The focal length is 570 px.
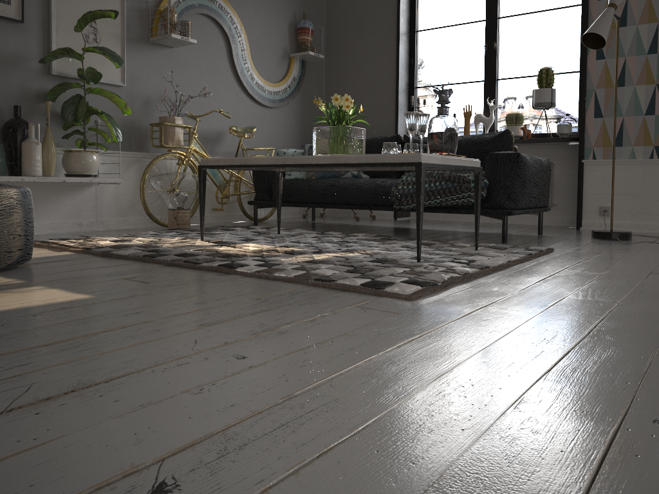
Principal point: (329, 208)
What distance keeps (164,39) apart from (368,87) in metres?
2.37

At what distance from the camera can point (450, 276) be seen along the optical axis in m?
2.13

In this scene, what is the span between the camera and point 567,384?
1.05 meters

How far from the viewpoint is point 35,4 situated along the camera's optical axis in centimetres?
380

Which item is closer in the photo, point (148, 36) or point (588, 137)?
point (148, 36)

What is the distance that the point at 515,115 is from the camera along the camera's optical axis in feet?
17.3

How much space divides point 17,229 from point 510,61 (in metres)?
37.2

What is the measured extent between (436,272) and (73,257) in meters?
1.71

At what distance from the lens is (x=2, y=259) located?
2229 millimetres

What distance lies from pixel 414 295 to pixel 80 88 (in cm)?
306

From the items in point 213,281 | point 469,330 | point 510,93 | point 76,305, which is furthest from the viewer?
point 510,93

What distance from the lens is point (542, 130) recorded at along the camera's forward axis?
35.0 m

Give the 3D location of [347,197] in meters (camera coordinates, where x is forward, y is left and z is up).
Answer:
(4.23, -0.14, 0.08)

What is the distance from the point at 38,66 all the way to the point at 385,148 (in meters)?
2.47

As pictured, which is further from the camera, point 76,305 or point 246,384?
point 76,305

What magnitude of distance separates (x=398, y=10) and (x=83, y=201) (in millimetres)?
3609

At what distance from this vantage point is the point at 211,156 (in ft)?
16.8

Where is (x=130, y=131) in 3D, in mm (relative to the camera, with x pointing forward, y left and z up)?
(4423, 1547, 595)

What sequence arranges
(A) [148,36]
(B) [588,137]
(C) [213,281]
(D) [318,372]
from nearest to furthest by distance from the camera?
(D) [318,372] < (C) [213,281] < (A) [148,36] < (B) [588,137]

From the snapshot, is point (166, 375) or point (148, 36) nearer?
point (166, 375)

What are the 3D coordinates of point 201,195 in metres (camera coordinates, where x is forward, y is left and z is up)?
(3.35, 0.75, 0.08)

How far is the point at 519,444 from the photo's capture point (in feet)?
2.63

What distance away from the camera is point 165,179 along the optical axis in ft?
13.5
